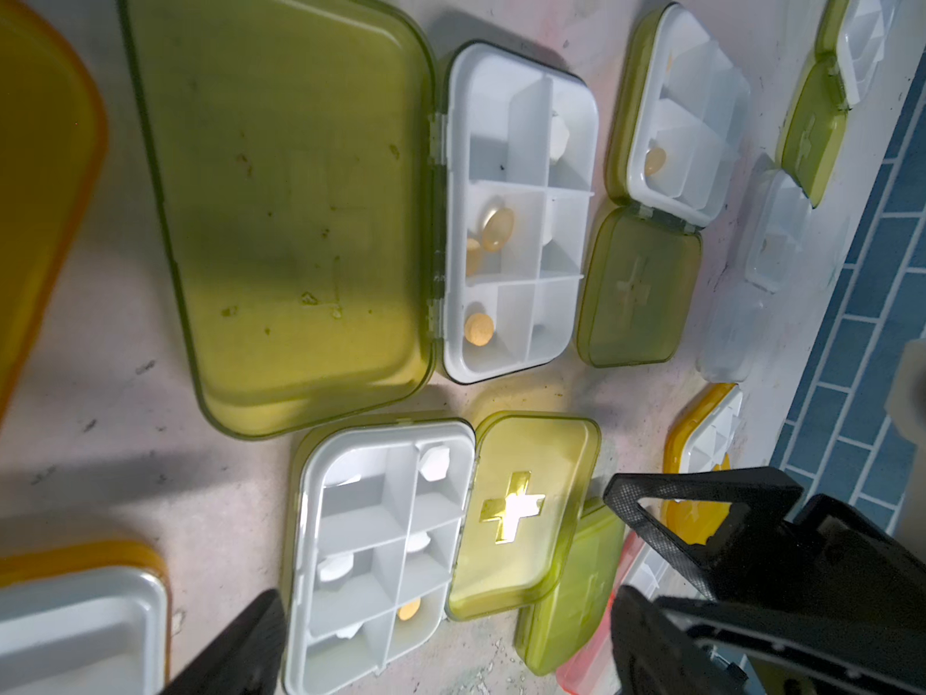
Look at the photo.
[INFO] required TCP move to reach the opaque white plastic tray seen at (508, 95): right 2 centimeters, up 10 centimeters, forward 8 centimeters
